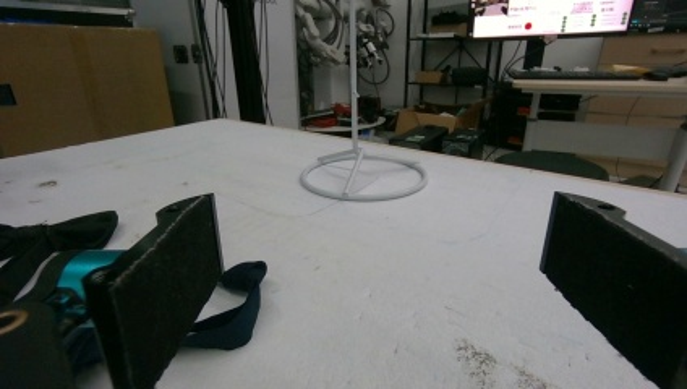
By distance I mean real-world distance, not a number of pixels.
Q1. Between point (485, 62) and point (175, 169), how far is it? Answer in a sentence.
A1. The segment joining point (175, 169) and point (485, 62) has a length of 3.091 meters.

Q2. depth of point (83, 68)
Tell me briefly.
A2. The z-distance from the camera to point (83, 68) is 1.609 meters.

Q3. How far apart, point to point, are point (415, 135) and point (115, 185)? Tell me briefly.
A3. The distance from point (415, 135) to point (115, 185) is 1.546 meters.

